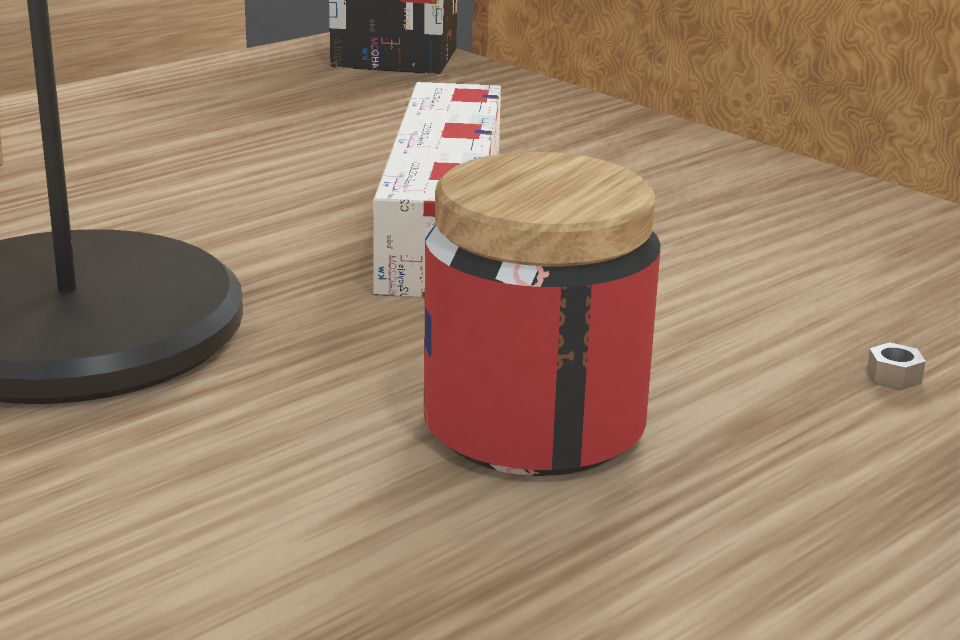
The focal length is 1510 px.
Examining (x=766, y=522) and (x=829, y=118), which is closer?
(x=766, y=522)

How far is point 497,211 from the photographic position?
49.6 centimetres

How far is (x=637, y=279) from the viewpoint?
1.656 ft

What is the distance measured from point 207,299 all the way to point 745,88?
52.6 centimetres

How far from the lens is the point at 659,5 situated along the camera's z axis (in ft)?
3.48

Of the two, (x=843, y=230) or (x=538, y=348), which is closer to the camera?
(x=538, y=348)

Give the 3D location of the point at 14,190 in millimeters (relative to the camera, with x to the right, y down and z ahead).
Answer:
(-238, -66, 770)

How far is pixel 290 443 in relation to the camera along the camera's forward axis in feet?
1.79

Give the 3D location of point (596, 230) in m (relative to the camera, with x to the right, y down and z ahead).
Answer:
(0.038, -0.029, 0.489)

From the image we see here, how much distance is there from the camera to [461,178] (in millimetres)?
524

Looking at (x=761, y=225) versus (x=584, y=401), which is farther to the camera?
(x=761, y=225)

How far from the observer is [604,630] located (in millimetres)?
449

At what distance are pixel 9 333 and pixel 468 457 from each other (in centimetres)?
18.9

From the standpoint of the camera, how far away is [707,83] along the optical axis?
1.05 m

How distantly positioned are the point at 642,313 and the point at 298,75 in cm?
51.2

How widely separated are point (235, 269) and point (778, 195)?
291 millimetres

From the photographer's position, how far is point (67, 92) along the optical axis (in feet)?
3.04
